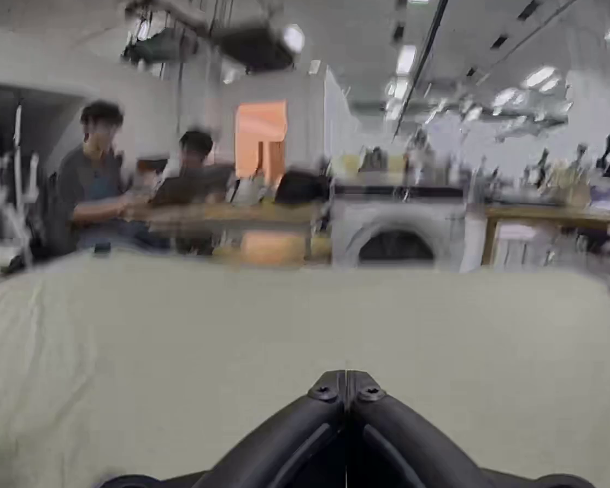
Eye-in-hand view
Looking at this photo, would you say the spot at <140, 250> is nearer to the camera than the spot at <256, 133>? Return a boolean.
True
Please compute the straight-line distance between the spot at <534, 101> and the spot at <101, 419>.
Approximately 9.40m
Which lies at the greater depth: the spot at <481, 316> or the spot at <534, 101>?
The spot at <534, 101>
